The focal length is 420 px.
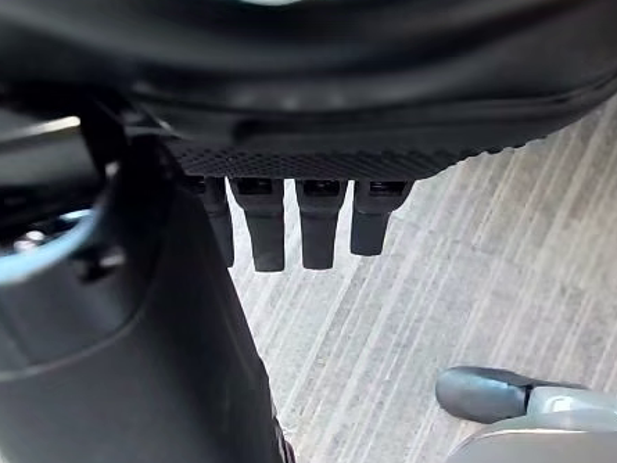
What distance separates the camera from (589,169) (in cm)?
55.6

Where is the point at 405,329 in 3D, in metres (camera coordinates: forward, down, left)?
(0.569, 0.132, -0.131)

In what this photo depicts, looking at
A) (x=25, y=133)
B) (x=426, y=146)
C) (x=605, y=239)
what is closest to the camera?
(x=25, y=133)

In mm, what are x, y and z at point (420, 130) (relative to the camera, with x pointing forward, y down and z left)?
(66, -16, -18)

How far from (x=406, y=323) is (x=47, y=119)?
1.846 feet

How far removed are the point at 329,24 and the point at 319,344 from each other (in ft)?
1.861

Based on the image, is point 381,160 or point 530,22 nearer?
point 530,22

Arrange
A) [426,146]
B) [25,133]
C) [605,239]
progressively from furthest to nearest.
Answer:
[605,239]
[426,146]
[25,133]

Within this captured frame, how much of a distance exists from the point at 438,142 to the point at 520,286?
21.82 inches

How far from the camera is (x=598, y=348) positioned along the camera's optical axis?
52.9cm

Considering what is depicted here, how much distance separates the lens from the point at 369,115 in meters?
0.061

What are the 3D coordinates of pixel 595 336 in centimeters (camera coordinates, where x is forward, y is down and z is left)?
(53.1, 13.2, -36.3)

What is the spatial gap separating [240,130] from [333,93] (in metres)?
0.015

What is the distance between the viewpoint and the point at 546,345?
53.9cm

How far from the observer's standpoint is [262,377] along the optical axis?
8.2 centimetres

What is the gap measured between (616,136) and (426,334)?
36.8cm

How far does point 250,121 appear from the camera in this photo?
0.198 feet

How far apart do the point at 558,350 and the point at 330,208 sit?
1.712 ft

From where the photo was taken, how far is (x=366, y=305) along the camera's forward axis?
58.1cm

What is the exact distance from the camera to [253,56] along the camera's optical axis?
0.169 ft

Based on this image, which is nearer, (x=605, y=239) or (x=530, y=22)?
(x=530, y=22)

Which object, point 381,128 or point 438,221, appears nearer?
point 381,128

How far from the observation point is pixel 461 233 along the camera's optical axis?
0.569 meters
